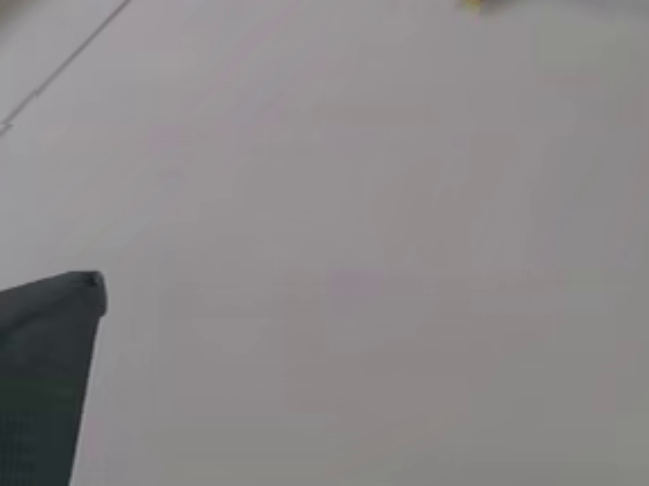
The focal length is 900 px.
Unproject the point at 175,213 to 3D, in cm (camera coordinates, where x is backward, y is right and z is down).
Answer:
(-26.9, -4.5, -0.9)

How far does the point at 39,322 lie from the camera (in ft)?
0.268

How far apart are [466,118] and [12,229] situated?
0.147 m

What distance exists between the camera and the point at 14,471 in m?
0.074

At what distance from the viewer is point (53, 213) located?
0.888ft

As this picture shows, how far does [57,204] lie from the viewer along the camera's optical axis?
273mm

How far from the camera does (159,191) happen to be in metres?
0.275

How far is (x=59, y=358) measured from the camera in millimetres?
87

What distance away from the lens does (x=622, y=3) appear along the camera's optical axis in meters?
0.327

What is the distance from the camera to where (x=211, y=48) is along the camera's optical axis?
0.317 meters

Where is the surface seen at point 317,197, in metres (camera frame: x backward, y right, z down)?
(-0.271, -0.002, -0.014)

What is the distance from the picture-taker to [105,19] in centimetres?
32.9

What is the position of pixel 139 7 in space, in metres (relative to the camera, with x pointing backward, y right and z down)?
(-0.333, -0.069, -0.089)
